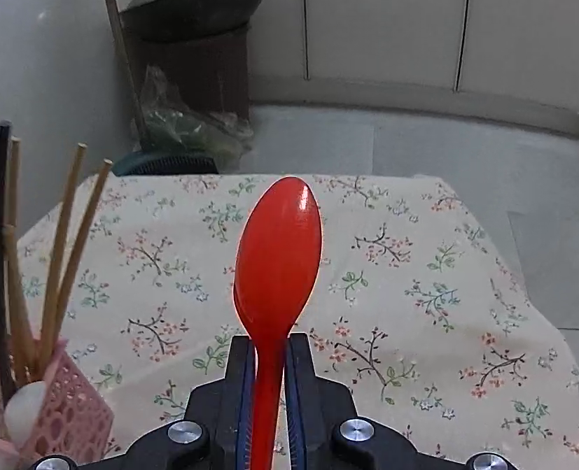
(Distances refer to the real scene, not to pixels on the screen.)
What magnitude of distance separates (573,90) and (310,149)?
0.760 metres

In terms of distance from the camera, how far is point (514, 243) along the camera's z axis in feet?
2.495

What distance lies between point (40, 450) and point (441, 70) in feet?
3.707

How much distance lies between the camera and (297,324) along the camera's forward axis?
33.0cm

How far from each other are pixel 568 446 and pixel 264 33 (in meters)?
1.075

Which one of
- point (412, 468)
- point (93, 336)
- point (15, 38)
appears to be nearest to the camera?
point (412, 468)

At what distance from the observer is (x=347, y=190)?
1.455ft

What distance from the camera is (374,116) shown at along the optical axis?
3.658ft

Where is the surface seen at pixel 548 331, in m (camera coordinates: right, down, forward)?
(0.226, 0.083, 0.320)

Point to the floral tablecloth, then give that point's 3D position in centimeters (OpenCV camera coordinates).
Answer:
(409, 306), at (9.6, 5.7, 33.2)

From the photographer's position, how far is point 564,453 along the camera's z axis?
0.236 metres

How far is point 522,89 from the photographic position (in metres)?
0.998

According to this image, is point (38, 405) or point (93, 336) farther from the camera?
point (93, 336)

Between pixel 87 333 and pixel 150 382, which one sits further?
pixel 87 333

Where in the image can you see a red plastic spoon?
(278, 257)

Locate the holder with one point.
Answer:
(52,411)

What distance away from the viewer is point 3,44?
53.4 cm

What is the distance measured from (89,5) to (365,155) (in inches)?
27.70

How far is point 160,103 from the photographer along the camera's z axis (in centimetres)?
86.1

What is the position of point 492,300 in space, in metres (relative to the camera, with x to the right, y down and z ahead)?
(0.175, 0.056, 0.340)
